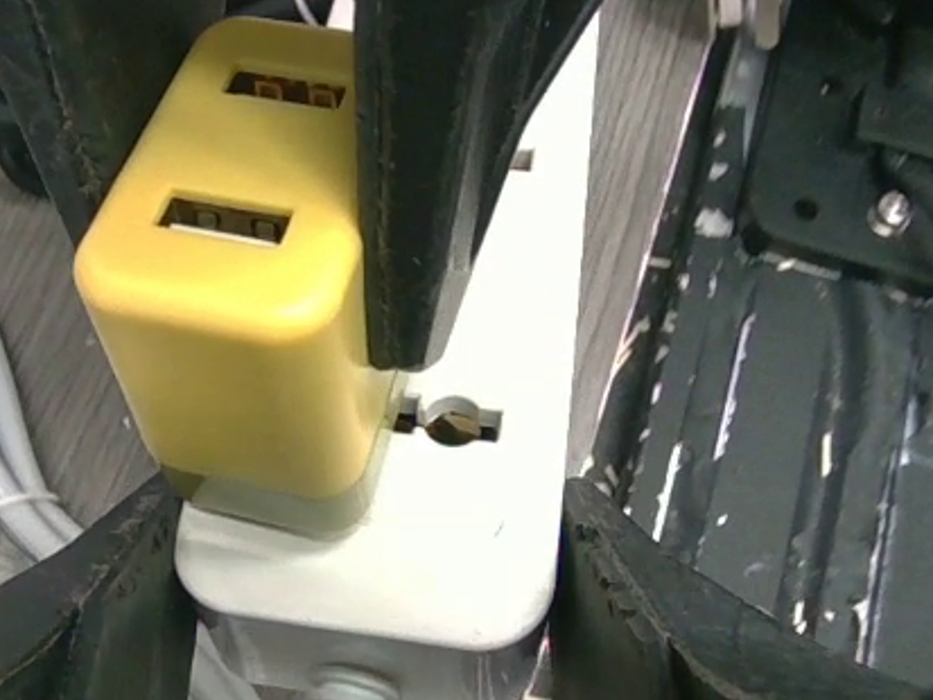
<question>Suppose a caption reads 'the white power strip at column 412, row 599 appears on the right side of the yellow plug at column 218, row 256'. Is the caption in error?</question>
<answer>No.</answer>
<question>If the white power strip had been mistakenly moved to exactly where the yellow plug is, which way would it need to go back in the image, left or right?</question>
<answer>Right.</answer>
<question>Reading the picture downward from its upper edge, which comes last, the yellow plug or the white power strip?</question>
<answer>The white power strip.</answer>
